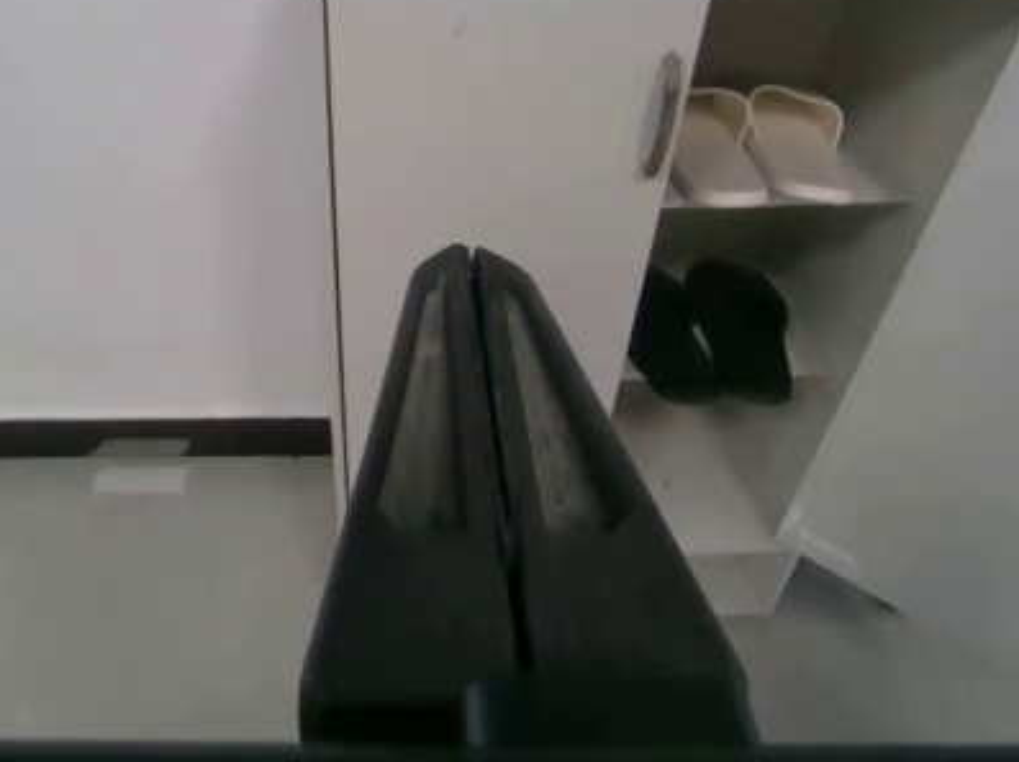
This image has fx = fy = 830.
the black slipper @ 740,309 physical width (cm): 8.7
